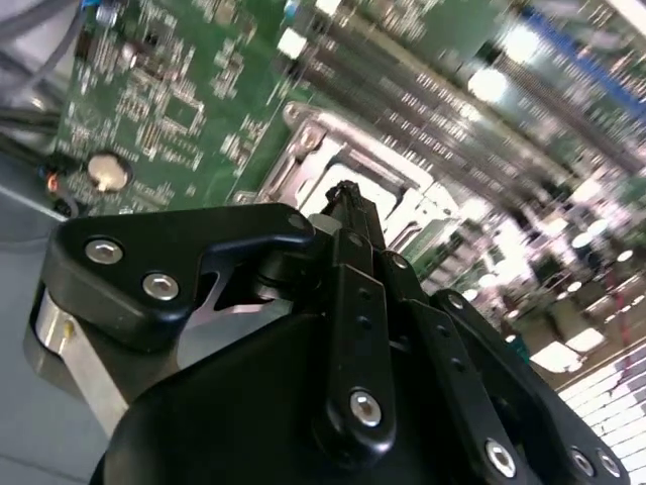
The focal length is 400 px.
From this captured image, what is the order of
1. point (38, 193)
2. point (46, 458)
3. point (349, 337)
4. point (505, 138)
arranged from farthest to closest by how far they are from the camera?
point (38, 193) → point (505, 138) → point (46, 458) → point (349, 337)

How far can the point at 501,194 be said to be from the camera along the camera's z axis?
0.666 ft

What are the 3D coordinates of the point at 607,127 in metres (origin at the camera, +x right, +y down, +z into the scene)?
(0.131, -0.051, 0.181)

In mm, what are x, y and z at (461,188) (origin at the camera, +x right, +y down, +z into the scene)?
(71, -26, 203)

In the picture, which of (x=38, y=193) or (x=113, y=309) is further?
(x=38, y=193)

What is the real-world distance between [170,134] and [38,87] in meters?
0.077

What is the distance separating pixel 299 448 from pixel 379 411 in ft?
0.047

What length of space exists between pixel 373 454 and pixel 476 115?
0.534ft

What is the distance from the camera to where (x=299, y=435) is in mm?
63

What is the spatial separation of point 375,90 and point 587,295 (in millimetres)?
170

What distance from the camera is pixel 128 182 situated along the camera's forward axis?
0.215m

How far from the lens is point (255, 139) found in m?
0.198

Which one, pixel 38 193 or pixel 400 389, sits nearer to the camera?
pixel 400 389

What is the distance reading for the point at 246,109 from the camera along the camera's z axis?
0.189m

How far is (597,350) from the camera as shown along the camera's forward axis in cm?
22.3

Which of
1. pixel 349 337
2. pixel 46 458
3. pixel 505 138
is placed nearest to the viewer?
pixel 349 337

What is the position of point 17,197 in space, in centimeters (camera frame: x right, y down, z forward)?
(-16.8, -2.3, 21.8)

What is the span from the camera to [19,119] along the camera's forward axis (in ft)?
0.689

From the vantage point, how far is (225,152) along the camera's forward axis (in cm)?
20.2

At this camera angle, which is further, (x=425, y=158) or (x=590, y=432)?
(x=425, y=158)

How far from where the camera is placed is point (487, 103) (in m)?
0.178

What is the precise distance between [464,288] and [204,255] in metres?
0.185

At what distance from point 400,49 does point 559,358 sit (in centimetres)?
19.1
